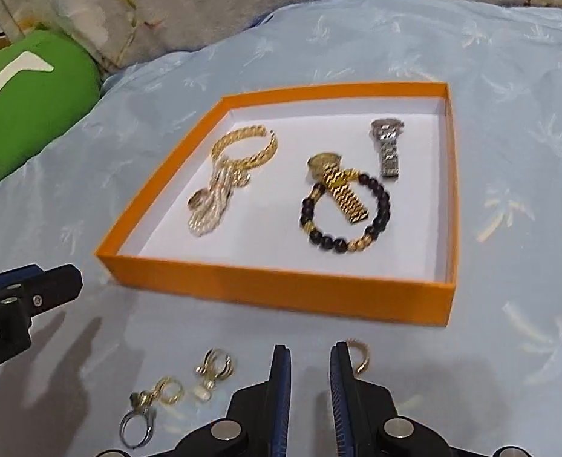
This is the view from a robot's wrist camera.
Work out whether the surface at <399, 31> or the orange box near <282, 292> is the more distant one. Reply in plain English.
I think the surface at <399, 31>.

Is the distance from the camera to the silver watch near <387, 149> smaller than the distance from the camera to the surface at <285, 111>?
Yes

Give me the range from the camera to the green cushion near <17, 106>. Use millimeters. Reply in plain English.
It's about 502 millimetres away.

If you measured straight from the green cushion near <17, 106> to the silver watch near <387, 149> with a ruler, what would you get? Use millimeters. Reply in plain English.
Somewhere around 604 millimetres.

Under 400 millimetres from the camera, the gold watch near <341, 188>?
Yes

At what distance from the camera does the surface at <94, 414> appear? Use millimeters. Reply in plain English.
167 millimetres or so.

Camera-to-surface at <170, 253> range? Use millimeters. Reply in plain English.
It's 244 millimetres away.

